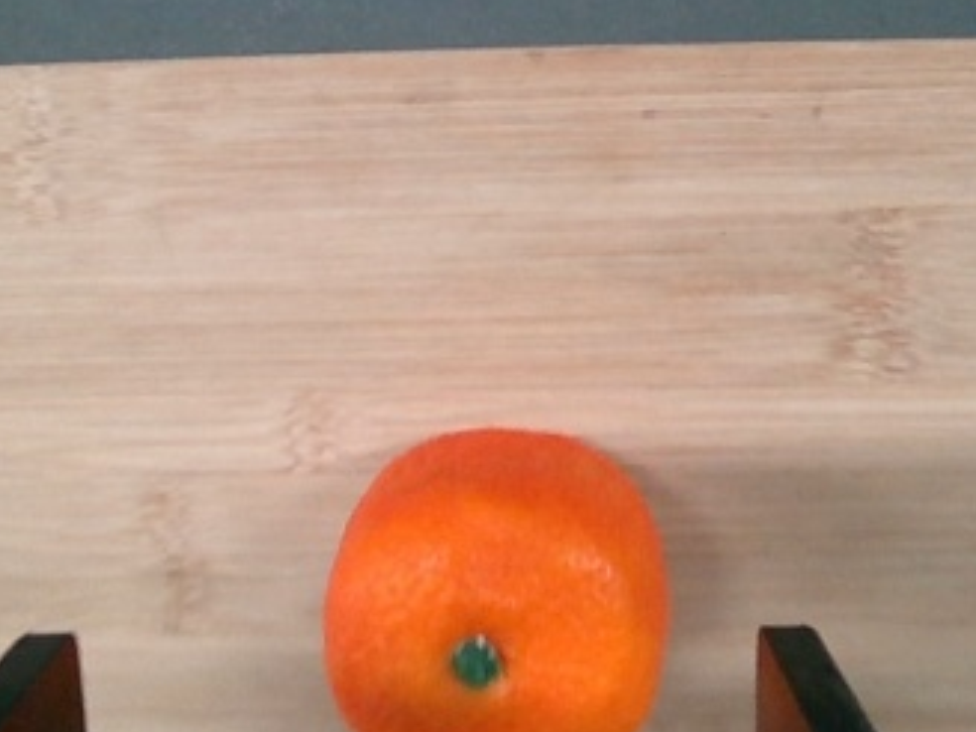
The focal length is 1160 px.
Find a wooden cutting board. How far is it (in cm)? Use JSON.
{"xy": [49, 346], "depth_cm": 26.1}
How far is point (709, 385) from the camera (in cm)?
25.2
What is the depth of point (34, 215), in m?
0.258
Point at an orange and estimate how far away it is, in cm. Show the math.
Location: (498, 581)
Opposite edges: (325, 614), (668, 614)
Span in the image = 668 - 325 = 343 px
Physical span: about 6.4 cm
Depth = focal length * physical span / span in the image = 1160 * 6.4 / 343 = 21.6 cm
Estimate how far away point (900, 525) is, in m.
0.252
